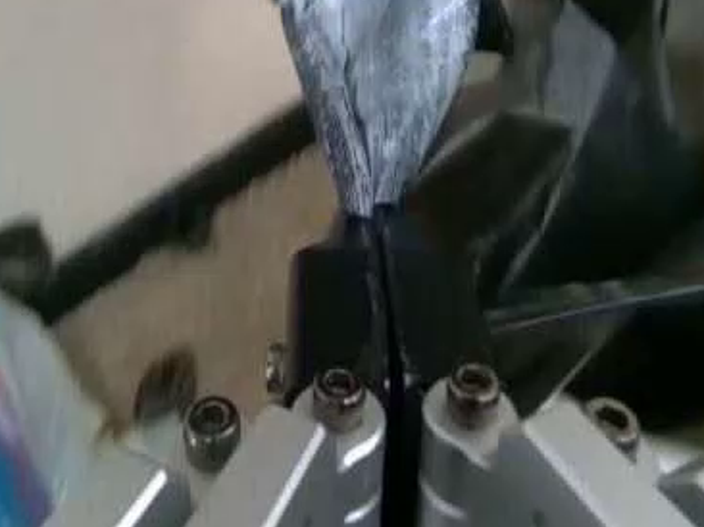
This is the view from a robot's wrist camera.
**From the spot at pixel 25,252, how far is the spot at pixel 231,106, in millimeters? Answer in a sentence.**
Between the spot at pixel 25,252 and the spot at pixel 231,106, the distance is 210 mm.

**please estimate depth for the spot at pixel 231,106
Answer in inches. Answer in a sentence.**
The camera sees the spot at pixel 231,106 at a depth of 22.0 in.

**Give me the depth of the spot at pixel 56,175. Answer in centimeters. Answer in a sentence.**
The spot at pixel 56,175 lies at roughly 51.1 cm from the camera.

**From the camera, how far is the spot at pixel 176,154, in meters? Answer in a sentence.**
From the lens, the spot at pixel 176,154 is about 0.560 m away.

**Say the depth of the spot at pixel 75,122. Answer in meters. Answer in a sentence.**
Measured from the camera, the spot at pixel 75,122 is 0.492 m away.

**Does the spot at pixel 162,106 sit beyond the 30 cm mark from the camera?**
yes

